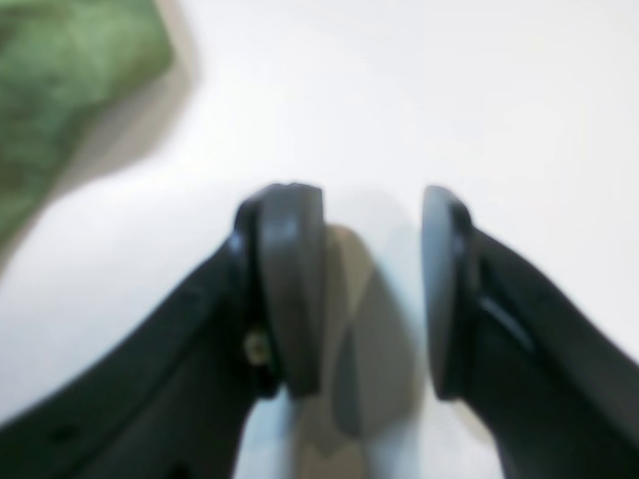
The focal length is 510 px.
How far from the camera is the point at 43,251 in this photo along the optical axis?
127 mm

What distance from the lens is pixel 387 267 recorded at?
12.0 cm

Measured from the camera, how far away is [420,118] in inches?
5.01

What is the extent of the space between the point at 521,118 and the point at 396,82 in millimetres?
33

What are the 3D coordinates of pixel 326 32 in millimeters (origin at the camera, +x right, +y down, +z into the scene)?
(2, -53, 134)

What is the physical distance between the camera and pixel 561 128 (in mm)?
122

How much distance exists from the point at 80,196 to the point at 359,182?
0.221ft

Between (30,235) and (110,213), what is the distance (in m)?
0.02

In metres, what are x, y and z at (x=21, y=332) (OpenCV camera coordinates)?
(-0.068, 0.022, 0.123)

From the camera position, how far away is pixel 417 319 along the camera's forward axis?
0.12 metres

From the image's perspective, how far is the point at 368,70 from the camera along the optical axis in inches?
5.16

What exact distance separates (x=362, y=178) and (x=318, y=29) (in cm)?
4.2

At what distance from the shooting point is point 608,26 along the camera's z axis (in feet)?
0.42

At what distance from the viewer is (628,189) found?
11.7 centimetres

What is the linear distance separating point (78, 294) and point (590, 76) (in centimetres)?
13.6

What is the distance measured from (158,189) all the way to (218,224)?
1.7 cm

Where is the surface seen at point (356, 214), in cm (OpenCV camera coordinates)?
(0.9, -0.6, 12.3)

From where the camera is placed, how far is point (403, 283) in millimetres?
119
